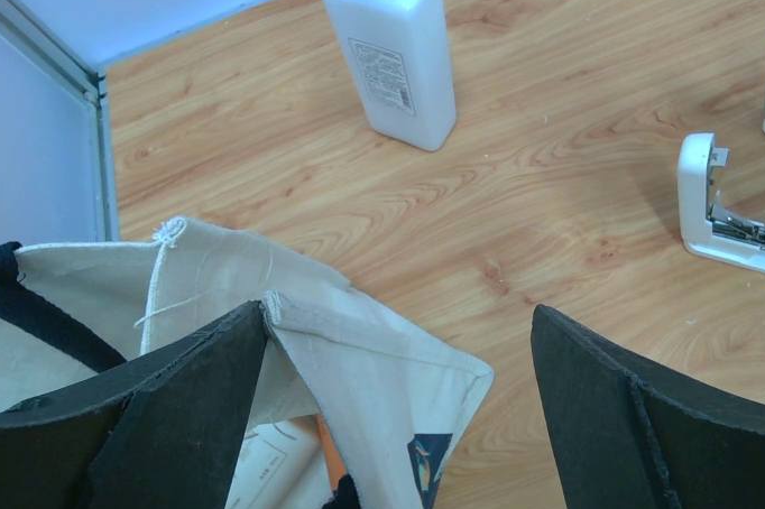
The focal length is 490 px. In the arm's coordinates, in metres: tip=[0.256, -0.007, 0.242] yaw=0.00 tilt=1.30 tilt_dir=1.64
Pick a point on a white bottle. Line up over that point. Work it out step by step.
White bottle: at (387, 17)
Spot straight below the gripper: (459, 400)
Offset right in the picture ≈ -0.027 m
Offset up in the picture ≈ 0.224 m
Picture right, in the arm's axes = (cos(yaw), sin(yaw)) = (cos(0.00), sin(0.00)) = (1.000, 0.000)
Picture up, in the arm's axes = (-sin(yaw), cos(yaw)) = (0.000, 1.000)
Move = offset right · picture right + offset up · picture up = -0.027 · (1.000, 0.000) + 0.224 · (0.000, 1.000) = (-0.027, 0.224) m
New position = tip + move = (0.256, -0.007) + (-0.027, 0.224) = (0.229, 0.217) m
Length of the move = √((-0.027)² + 0.224²) = 0.226 m
Lined up before the move (within 0.02 m)? 0.226 ≥ 0.02, so no
